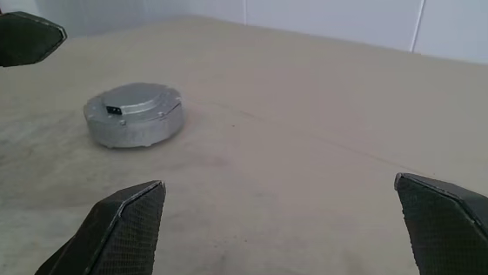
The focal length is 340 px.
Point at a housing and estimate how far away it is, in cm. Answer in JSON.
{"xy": [134, 115], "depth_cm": 30.4}
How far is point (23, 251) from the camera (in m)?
0.215
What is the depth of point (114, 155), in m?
0.311
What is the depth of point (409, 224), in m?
0.094
